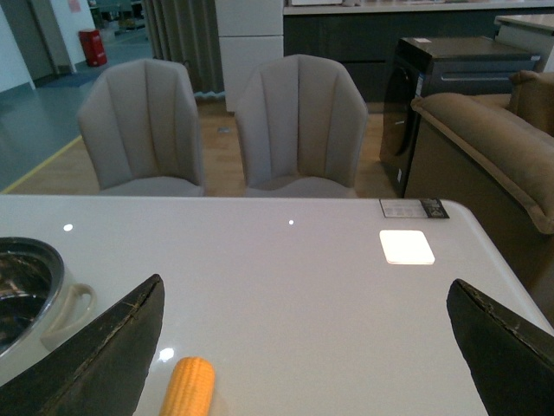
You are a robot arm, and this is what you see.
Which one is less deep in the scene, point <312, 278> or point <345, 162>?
point <312, 278>
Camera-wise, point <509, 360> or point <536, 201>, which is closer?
point <509, 360>
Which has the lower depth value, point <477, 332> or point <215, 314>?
point <477, 332>
